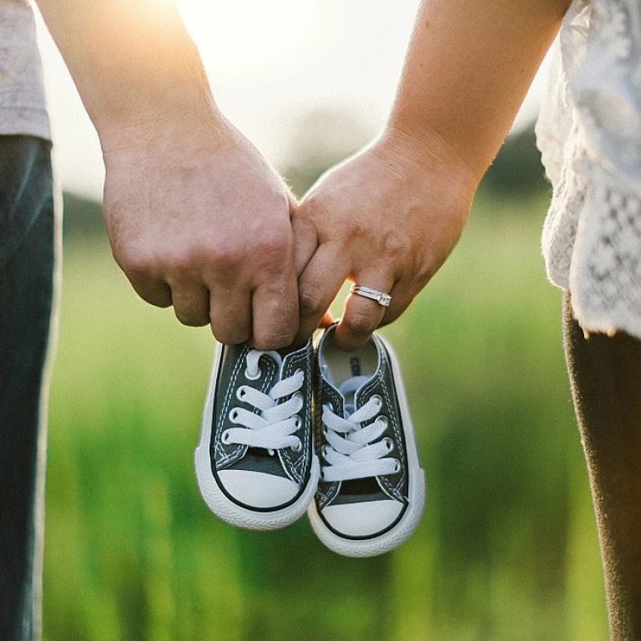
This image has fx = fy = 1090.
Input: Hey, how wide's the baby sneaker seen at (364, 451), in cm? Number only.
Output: 5.0
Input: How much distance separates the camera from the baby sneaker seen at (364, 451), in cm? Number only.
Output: 56.2
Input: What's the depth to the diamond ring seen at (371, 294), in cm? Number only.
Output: 52.9
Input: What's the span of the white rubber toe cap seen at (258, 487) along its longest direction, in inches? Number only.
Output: 1.5
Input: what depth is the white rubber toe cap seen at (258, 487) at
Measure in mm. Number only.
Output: 526
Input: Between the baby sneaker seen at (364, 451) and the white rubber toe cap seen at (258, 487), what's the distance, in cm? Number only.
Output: 6.6
